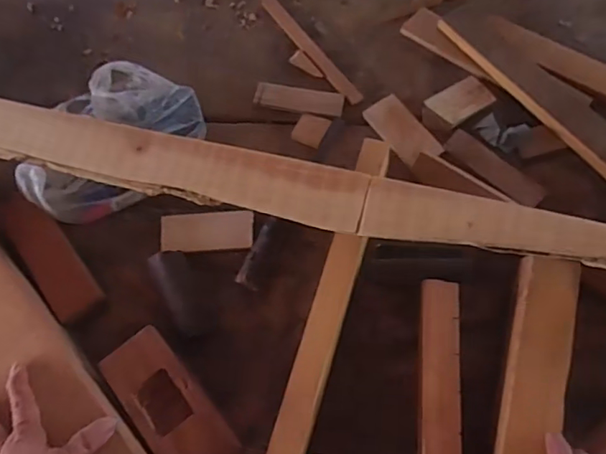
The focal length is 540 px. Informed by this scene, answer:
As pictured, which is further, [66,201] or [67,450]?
[66,201]

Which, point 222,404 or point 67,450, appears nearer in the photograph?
point 67,450

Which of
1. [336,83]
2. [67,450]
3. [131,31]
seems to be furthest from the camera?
[131,31]

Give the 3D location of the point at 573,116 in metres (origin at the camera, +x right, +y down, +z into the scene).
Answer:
(0.325, -0.133, 0.638)

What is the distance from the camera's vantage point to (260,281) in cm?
59.4

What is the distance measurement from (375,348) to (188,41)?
0.512m

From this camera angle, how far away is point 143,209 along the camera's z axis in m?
0.664

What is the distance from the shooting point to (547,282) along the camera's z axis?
51.2 cm

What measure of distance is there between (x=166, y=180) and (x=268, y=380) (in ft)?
0.803

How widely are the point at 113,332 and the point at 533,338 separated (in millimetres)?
447

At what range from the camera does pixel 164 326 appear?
1.876 feet

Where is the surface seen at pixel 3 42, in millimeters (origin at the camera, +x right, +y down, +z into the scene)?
(-442, -273, 799)

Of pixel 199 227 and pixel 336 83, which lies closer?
pixel 199 227

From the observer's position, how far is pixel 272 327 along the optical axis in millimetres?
584

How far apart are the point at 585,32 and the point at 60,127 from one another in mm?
705

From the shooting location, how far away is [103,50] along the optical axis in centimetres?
78.8

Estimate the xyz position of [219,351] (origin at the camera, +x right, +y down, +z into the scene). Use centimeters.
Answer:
(-9.0, 13.4, 57.7)

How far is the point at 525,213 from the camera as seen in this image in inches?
20.16

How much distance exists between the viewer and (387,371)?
1.862 feet

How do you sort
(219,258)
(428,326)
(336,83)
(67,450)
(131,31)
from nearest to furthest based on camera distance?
1. (67,450)
2. (428,326)
3. (219,258)
4. (336,83)
5. (131,31)

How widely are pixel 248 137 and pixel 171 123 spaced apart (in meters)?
0.101

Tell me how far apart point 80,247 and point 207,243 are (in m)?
0.151

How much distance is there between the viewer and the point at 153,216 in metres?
0.661
